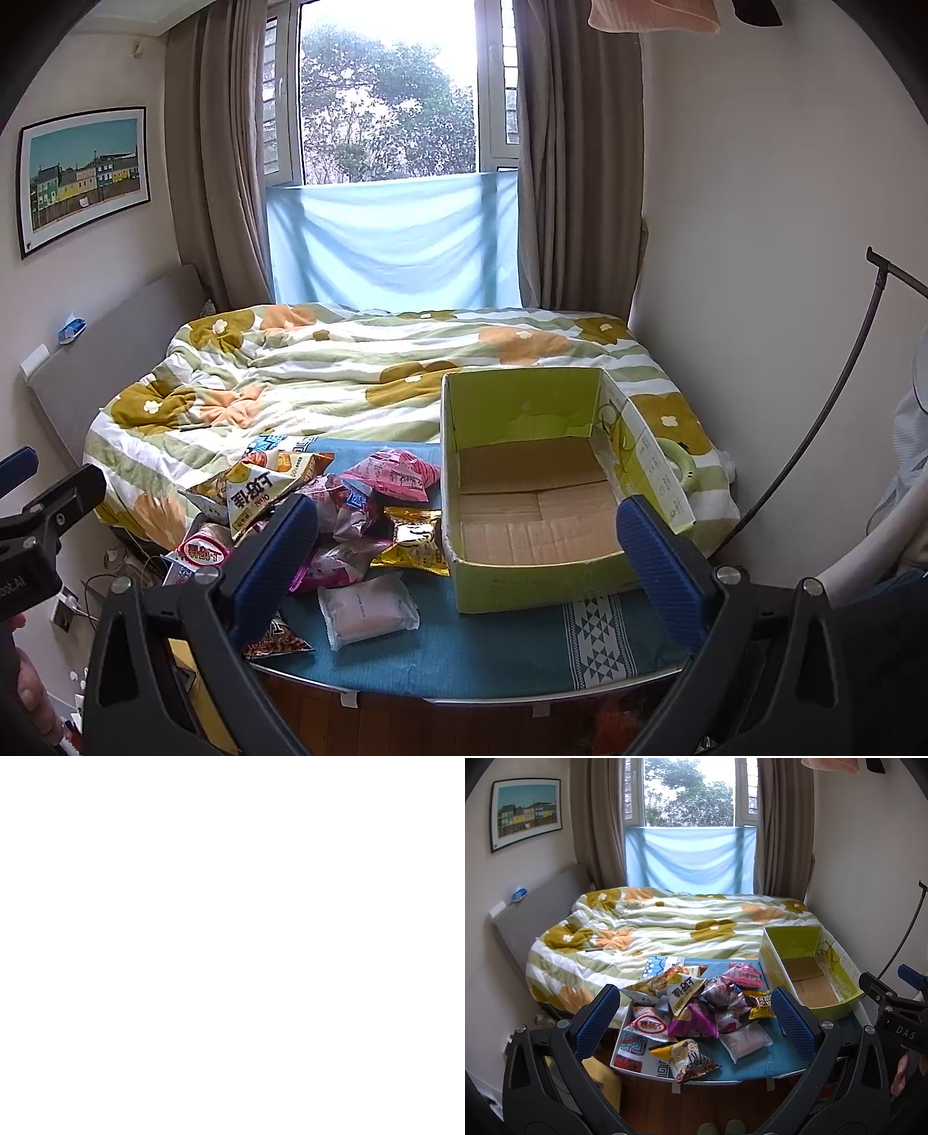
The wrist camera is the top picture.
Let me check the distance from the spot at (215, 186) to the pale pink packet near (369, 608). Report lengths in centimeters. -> 167.1 cm
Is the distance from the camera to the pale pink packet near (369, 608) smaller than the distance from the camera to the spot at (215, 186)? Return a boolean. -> true
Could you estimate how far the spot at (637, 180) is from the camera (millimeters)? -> 1142 mm
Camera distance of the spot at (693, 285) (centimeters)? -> 97.8 cm
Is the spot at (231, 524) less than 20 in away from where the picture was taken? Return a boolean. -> true
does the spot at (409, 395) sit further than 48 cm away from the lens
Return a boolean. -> true
